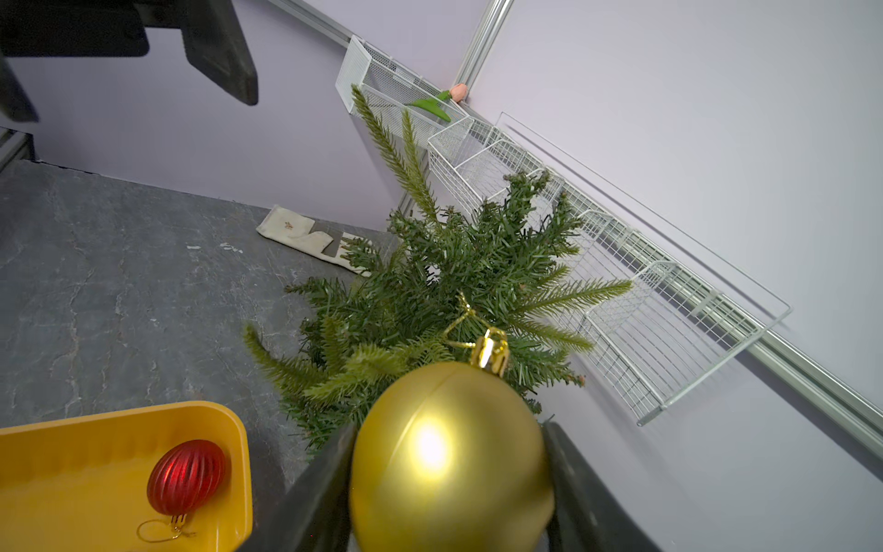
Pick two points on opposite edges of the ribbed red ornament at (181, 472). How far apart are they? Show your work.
Physical size ~ 5.5 cm
Edges: (164, 455), (208, 499)
Apparent size = sqrt((208 - 164)**2 + (499 - 455)**2) = 62 px
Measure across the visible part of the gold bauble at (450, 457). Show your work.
Physical size ~ 4.7 cm
Edges: (352, 457), (546, 457)
Apparent size = 546 - 352 = 194 px
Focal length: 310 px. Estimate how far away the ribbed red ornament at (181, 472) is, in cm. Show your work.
Distance from the camera = focal length * physical size / apparent size = 310 * 5.5 / 62 = 27.5 cm
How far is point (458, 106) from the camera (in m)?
0.796
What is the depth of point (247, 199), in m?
0.723
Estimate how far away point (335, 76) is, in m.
0.666
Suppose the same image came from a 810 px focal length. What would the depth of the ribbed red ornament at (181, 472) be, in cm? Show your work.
Distance from the camera = focal length * physical size / apparent size = 810 * 5.5 / 62 = 71.9 cm
